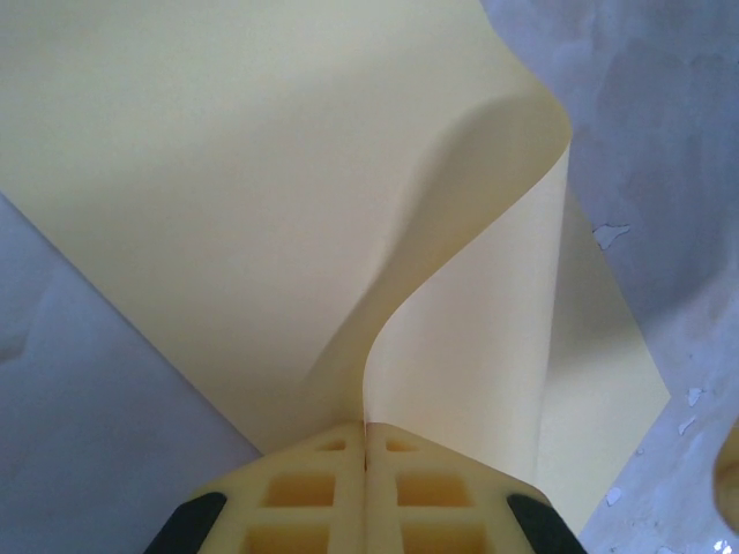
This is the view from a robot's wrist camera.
depth to the spot at column 696, row 142:
0.14 metres
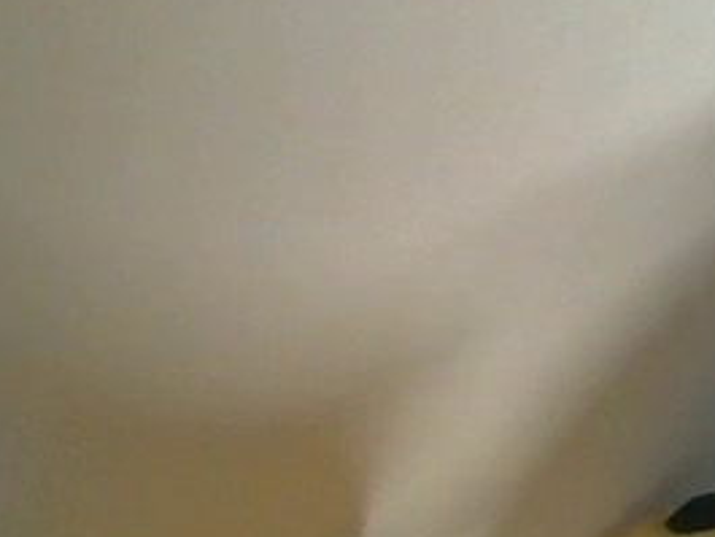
depth to the spot at column 298, row 176:
0.09 metres
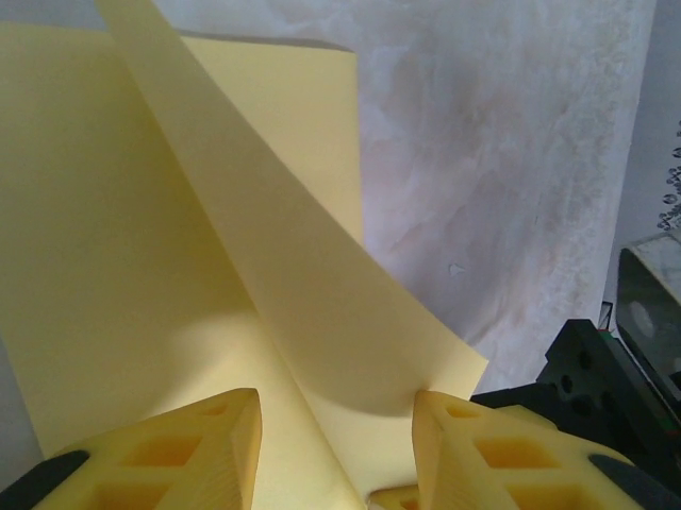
depth to the spot at column 285, row 94:
0.11 metres
